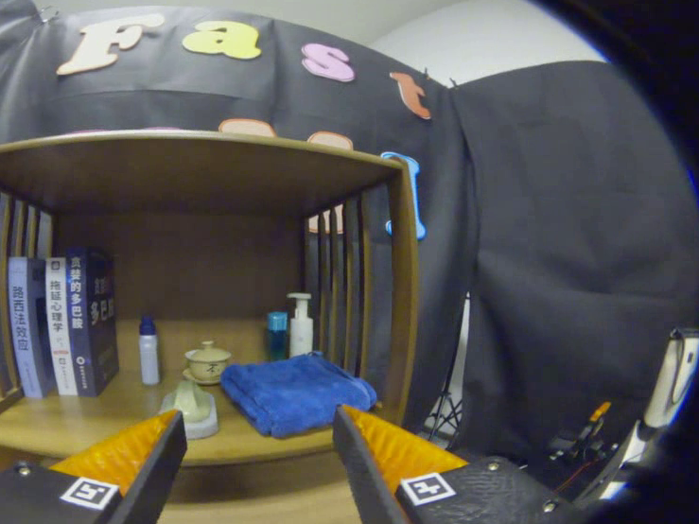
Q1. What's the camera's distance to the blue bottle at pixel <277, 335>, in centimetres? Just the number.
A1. 54.7

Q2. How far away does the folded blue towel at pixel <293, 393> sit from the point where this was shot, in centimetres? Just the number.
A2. 33.8

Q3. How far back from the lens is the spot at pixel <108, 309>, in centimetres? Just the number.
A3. 42.0

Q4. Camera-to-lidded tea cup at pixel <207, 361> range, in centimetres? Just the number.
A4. 43.3

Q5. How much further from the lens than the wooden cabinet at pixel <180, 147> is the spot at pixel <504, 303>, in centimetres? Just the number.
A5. 70.7

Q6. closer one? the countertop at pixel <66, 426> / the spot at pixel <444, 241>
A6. countertop at pixel <66, 426>

